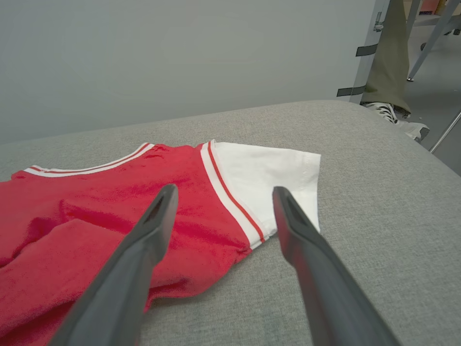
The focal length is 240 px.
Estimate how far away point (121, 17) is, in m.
0.43
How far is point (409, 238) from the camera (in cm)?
20.2
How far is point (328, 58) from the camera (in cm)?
53.6
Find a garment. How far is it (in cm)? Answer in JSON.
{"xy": [10, 249], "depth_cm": 18.5}
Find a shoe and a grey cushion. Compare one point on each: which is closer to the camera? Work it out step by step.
Shoe: at (416, 128), depth ≈ 69.6 cm
Grey cushion: at (432, 249), depth ≈ 19.4 cm
Depths: 19.4 < 69.6
Answer: grey cushion
